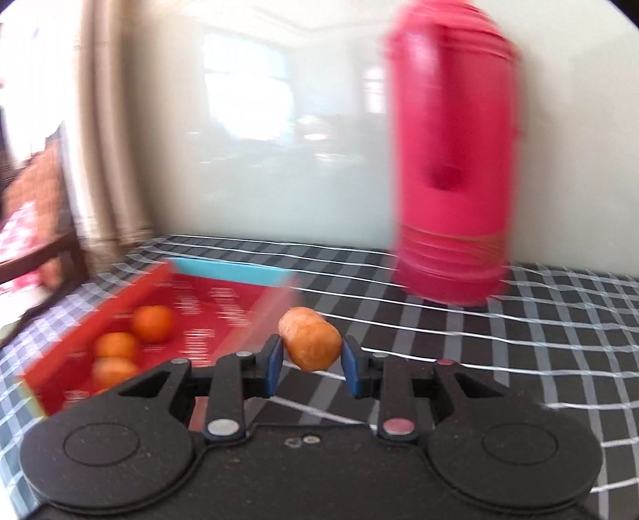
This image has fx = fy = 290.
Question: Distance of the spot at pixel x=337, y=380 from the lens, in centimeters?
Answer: 22.1

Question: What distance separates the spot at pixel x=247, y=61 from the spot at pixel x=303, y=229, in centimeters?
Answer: 31.7

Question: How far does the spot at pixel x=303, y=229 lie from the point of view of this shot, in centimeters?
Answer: 50.5

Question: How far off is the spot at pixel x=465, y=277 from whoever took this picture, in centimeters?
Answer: 28.0

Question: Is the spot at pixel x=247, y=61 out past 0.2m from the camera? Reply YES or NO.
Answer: YES

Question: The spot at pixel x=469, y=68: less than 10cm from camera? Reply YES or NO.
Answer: NO

